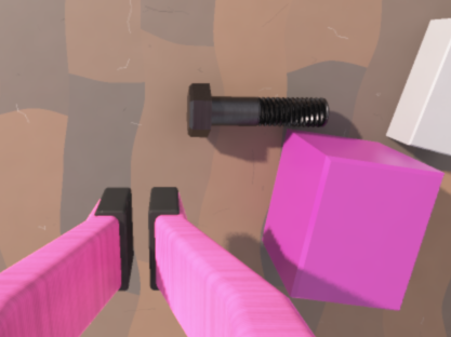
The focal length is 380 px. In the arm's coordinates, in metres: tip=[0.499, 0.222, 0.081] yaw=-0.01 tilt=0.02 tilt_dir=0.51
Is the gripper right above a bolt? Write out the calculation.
Bolt: at (250, 111)
Where the gripper would land: (146, 186)
Offset right in the image ≈ 0.041 m
Offset up in the image ≈ 0.035 m
Image right, in the arm's axes = (cos(yaw), sin(yaw)) = (cos(-0.01), sin(-0.01)) = (1.000, -0.010)
Image up, in the arm's axes = (-sin(yaw), cos(yaw)) = (0.010, 1.000)
Move = offset right × image right + offset up × image up = 0.041 × (1.000, -0.010) + 0.035 × (0.010, 1.000) = (0.041, 0.035) m
New position = tip + move = (0.499, 0.222) + (0.041, 0.035) = (0.540, 0.257) m
Distance to move = √(0.041² + 0.035²) = 0.054 m
Lined up (within 0.02 m)? 0.054 ≥ 0.02, so no
